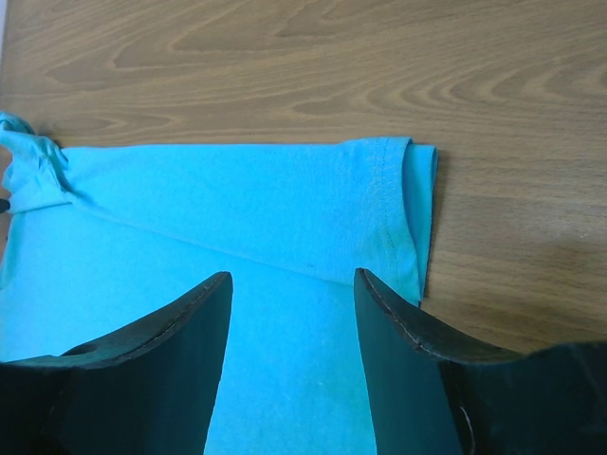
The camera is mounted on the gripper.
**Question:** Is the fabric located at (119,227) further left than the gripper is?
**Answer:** yes

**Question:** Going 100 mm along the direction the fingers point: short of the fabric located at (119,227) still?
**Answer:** yes

